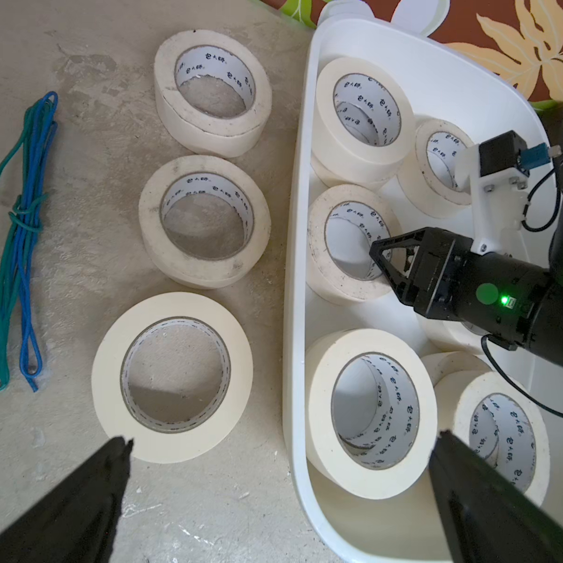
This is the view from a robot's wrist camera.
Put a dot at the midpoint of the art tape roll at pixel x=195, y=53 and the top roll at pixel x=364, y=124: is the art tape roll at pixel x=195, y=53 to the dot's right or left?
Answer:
left
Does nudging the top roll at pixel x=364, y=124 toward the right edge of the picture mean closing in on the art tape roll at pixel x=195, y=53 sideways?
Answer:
no
